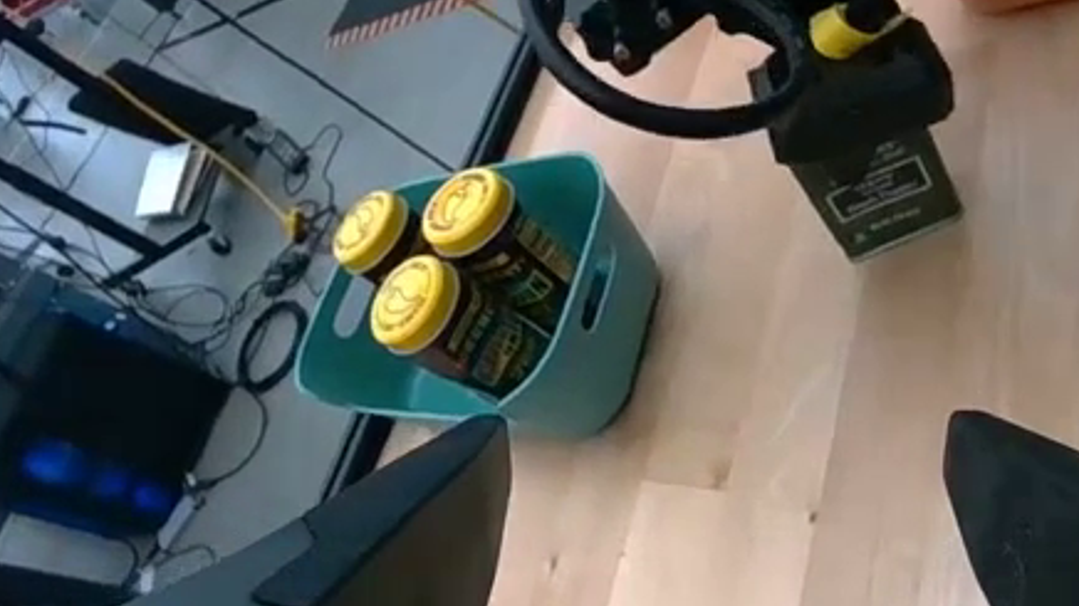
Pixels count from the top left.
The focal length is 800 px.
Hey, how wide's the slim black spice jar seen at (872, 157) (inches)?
2 inches.
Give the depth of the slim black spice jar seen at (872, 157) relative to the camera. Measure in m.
0.33 metres.
